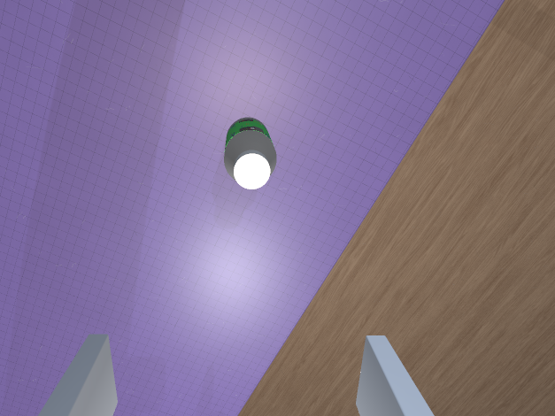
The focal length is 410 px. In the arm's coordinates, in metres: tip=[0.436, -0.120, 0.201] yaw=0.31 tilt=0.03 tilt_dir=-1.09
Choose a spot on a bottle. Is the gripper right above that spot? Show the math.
Bottle: pixel (250, 153)
Spot straight below the gripper: (236, 154)
Error right in the image ≈ 0.010 m
Error up in the image ≈ 0.005 m
Image right, in the arm's axes = (cos(yaw), sin(yaw)) = (cos(0.31), sin(0.31)) = (0.952, 0.305)
Image up, in the arm's axes = (-sin(yaw), cos(yaw)) = (-0.305, 0.952)
Move = error right · image right + error up · image up = 0.010 · (0.952, 0.305) + 0.005 · (-0.305, 0.952) = (0.008, 0.008) m
New position = tip + move = (0.436, -0.120) + (0.008, 0.008) = (0.444, -0.112) m
Length of the move = √(0.008² + 0.008²) = 0.011 m
Lined up (within 0.02 m)? 0.011 < 0.02, so yes
